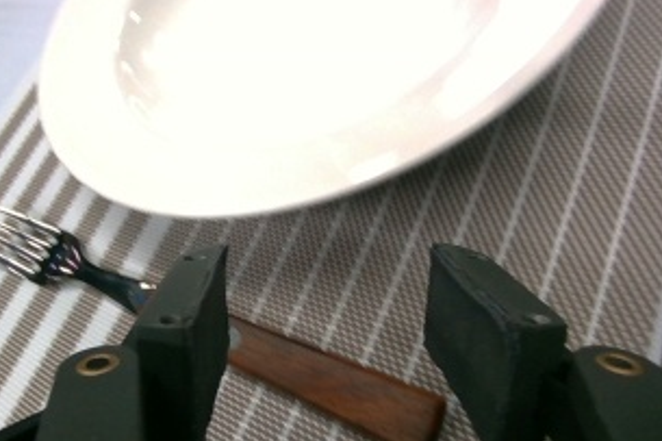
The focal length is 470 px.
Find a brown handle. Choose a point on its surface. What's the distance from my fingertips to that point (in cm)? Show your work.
Where the fingertips would meet: pixel (327, 279), depth ~ 11.2 cm
Brown handle: pixel (387, 409), depth ~ 12.1 cm
Forward = object depth - fingertip depth = 12.1 - 11.2 = 0.9 cm
Right of the fingertips ~ 1.6 cm
Down from the fingertips ~ 3.4 cm
Straight-line distance = sqrt(forward**2 + right**2 + down**2) = sqrt(0.9**2 + 1.6**2 + 3.4**2) = 3.9 cm
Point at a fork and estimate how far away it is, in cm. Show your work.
Position in the image: (35, 248)
Edge pixels: (40, 282), (62, 230)
Size in pixels = sqrt((62 - 40)**2 + (282 - 230)**2) = 56 px
Physical size ~ 2.3 cm
Depth = focal length * physical size / size in pixels = 470 * 2.3 / 56 = 19.3 cm
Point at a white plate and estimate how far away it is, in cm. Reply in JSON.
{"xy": [237, 103], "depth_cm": 18.7}
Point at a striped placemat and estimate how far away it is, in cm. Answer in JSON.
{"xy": [554, 192], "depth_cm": 13.8}
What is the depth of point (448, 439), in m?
0.119
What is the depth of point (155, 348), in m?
0.069
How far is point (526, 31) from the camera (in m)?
0.125
